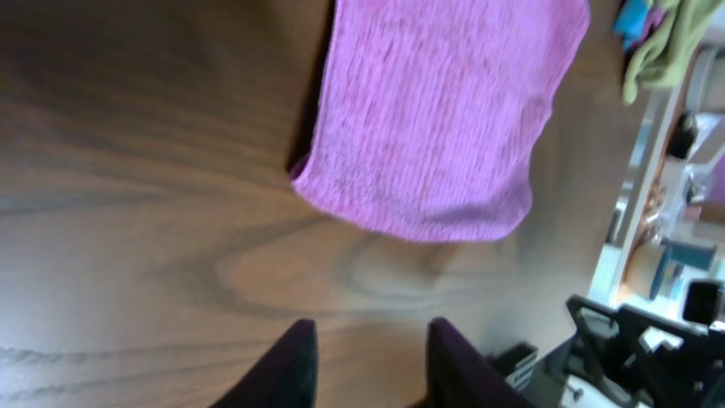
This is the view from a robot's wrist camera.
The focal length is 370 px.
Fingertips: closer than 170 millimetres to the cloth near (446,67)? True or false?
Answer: False.
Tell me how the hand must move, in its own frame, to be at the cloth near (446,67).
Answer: 58 millimetres right, then 45 millimetres up, then 210 millimetres forward.
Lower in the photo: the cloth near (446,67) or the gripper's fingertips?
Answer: The gripper's fingertips.
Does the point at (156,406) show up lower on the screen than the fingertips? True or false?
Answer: True.
